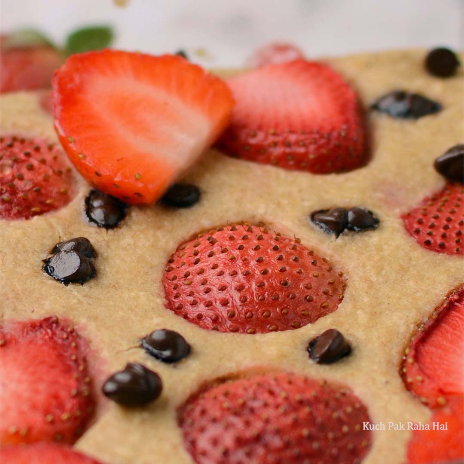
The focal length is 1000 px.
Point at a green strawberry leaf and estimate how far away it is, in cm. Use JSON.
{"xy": [88, 39], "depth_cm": 24.6}
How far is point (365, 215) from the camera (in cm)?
18.4
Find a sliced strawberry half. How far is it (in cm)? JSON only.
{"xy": [250, 282], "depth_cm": 16.8}
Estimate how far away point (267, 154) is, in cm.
19.6
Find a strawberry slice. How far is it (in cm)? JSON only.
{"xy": [135, 119], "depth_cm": 18.7}
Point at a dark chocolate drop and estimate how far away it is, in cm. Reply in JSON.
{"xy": [133, 386], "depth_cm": 15.1}
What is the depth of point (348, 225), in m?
0.183
